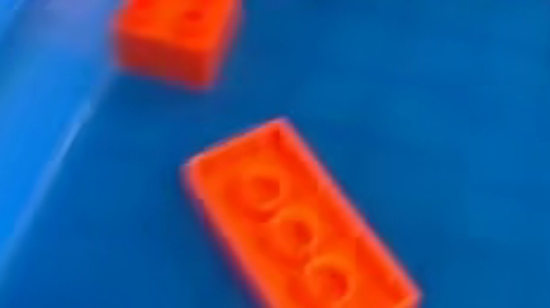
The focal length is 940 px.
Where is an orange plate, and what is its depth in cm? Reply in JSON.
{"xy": [316, 266], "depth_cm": 21.3}
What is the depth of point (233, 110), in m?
0.259
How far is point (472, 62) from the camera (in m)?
0.267
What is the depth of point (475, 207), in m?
0.234
